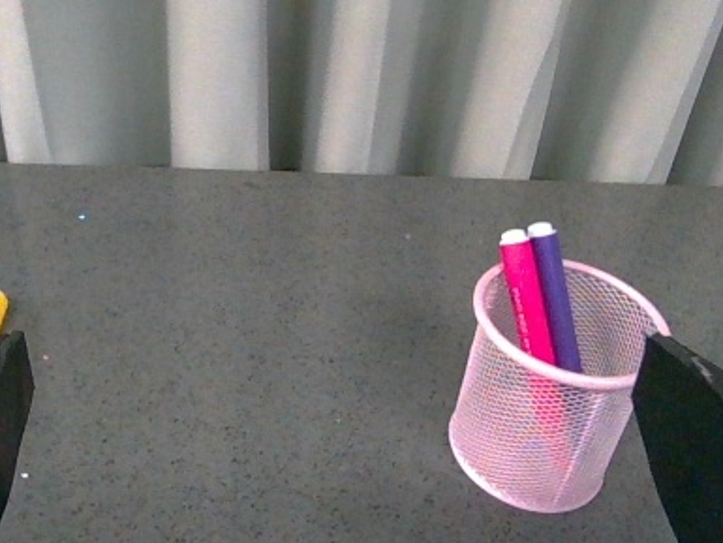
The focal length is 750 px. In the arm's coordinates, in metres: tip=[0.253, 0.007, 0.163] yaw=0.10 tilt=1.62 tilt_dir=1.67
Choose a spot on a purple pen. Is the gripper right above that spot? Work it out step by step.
Purple pen: pixel (547, 250)
Where the gripper would land: below the image
Offset right in the image ≈ 0.127 m
Offset up in the image ≈ 0.209 m
Image right, in the arm's axes = (cos(yaw), sin(yaw)) = (cos(0.10), sin(0.10)) = (0.995, 0.100)
Image up, in the arm's axes = (-sin(yaw), cos(yaw)) = (-0.100, 0.995)
Move = offset right × image right + offset up × image up = 0.127 × (0.995, 0.100) + 0.209 × (-0.100, 0.995) = (0.105, 0.221) m
Target = tip + move = (0.253, 0.007) + (0.105, 0.221) = (0.358, 0.228) m
Distance to move = √(0.105² + 0.221²) = 0.245 m
Lined up (within 0.02 m)? 0.245 ≥ 0.02, so no
